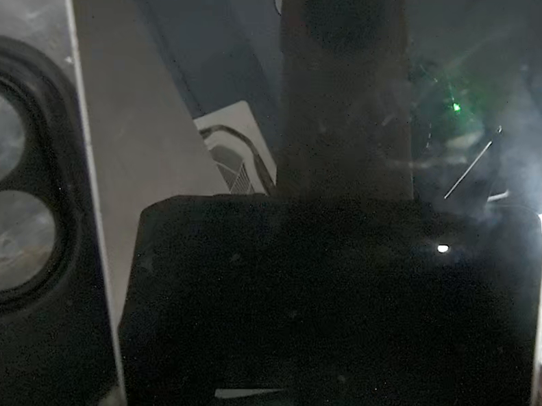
**Question:** Let me check the distance from the spot at pixel (463, 155) to the spot at pixel (140, 383). Give it in centimetres. A rough figure will do.
**Answer:** 6 cm

**Question:** Let me check the distance from the spot at pixel (20, 26) to the spot at pixel (187, 372). Give it in centimetres. A rough figure will do.
**Answer:** 7 cm

**Question:** Let me check the distance from the spot at pixel (81, 213) to the spot at pixel (109, 380). Give it in centimetres. A rough figure will do.
**Answer:** 3 cm

**Question:** Please report the distance between the lens and the spot at pixel (140, 383). Give it in centimetres. A rough figure will do.
**Answer:** 8 cm

**Question:** Measured from the camera, is the spot at pixel (109, 380) farther than the spot at pixel (187, 372)?
**Answer:** yes

**Question:** The spot at pixel (463, 155) closer than the spot at pixel (81, 213)?
**Answer:** yes

**Question:** how far away is the spot at pixel (9, 352) from the camera in this shot
Give it in centimetres. A rough figure will do.
**Answer:** 10 cm

